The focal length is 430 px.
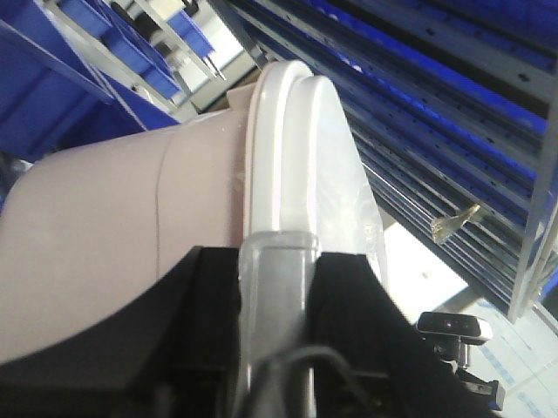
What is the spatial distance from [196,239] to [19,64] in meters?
0.563

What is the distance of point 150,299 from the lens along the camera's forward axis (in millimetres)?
88

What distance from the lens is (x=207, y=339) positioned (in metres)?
0.082

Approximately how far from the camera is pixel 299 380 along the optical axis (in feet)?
0.323

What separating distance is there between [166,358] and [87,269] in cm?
14.8

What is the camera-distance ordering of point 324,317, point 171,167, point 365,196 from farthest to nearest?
point 365,196 > point 171,167 > point 324,317

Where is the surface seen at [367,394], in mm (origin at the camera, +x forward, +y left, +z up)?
(72, -17, -34)

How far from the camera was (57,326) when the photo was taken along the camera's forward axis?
207 mm

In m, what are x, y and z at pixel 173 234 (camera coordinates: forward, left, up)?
(0.179, 0.040, -0.019)

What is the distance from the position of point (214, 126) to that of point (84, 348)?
132 millimetres

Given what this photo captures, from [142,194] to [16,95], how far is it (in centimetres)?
55.6

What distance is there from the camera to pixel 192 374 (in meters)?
0.074

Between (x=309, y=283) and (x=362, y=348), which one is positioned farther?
(x=309, y=283)

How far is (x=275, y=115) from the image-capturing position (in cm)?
15.7

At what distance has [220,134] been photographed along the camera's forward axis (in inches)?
7.25

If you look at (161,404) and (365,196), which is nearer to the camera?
(161,404)

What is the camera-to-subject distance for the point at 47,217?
230mm

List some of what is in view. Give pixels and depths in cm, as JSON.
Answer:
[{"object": "white bin", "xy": [113, 226], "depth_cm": 20.0}]
